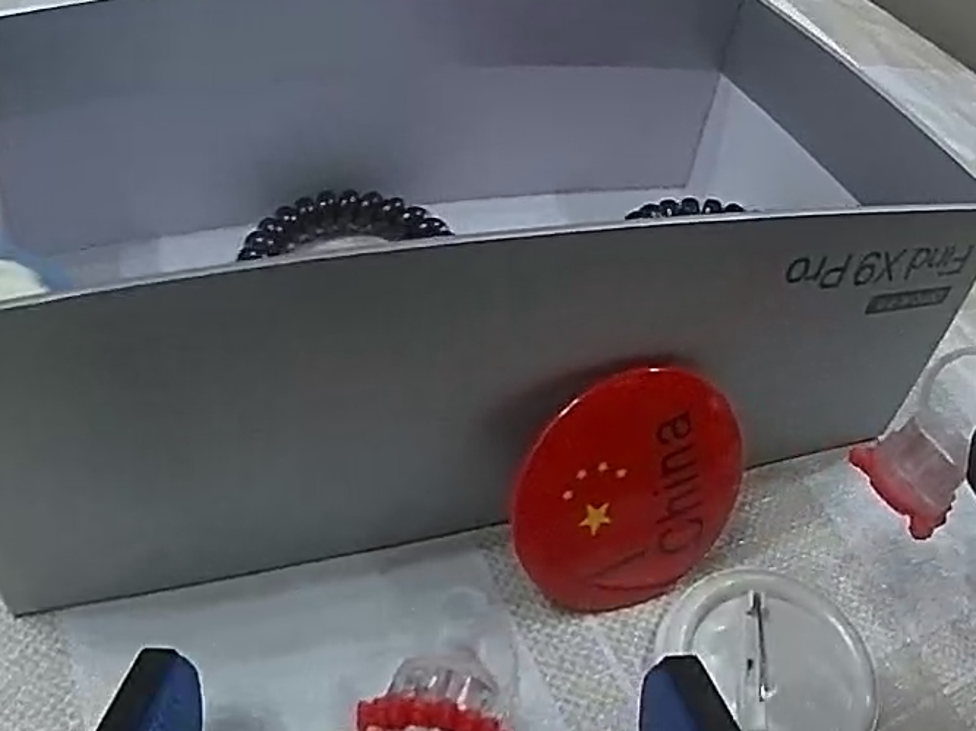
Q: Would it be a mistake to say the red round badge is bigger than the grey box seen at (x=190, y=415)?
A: yes
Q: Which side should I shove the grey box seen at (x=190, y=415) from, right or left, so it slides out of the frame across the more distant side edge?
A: left
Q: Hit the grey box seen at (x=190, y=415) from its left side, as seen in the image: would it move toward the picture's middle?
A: yes
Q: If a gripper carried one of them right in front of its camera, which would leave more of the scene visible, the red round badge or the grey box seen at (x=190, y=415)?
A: the red round badge
